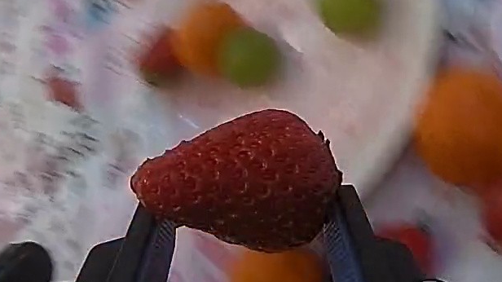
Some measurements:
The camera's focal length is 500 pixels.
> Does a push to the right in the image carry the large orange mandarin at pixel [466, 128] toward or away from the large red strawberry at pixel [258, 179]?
away from
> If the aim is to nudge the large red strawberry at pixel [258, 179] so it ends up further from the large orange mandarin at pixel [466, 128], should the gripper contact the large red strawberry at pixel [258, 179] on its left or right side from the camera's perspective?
right
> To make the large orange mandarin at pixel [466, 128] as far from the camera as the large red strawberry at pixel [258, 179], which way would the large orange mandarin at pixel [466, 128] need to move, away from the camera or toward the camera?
toward the camera
